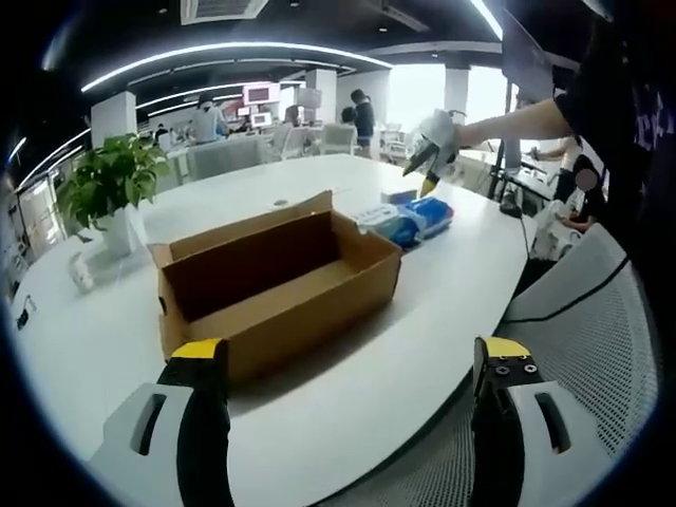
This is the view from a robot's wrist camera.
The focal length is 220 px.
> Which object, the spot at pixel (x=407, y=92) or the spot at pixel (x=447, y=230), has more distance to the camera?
the spot at pixel (x=407, y=92)
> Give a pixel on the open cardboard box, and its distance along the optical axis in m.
(x=277, y=282), 0.343 m
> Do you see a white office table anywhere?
yep
